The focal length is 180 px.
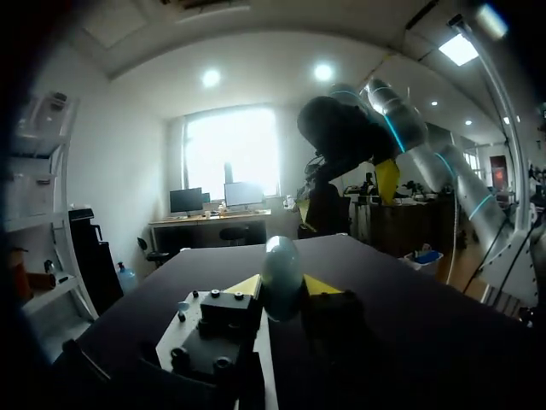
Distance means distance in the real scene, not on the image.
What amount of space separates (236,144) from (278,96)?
102.7 cm

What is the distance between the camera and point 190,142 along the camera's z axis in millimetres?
2592

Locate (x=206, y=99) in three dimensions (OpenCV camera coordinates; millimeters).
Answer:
(-1119, -1632, 2152)

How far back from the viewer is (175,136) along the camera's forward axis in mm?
2505

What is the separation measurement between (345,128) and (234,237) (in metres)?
1.98

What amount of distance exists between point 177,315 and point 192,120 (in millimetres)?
3171

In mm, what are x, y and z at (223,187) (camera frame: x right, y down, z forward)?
(-843, -312, 2513)

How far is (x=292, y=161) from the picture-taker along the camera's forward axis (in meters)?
2.76

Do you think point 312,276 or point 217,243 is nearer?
point 312,276

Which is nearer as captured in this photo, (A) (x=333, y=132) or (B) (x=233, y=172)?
(A) (x=333, y=132)

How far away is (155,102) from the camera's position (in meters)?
1.80

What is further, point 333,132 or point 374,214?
point 374,214

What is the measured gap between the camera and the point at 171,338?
168 mm

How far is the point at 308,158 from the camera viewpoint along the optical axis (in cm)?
277.7

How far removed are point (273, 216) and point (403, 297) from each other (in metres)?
2.38

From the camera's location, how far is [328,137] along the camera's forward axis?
0.22m

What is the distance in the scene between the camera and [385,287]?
0.28 m

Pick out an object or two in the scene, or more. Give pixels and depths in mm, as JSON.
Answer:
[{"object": "case", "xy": [281, 275], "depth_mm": 88}]
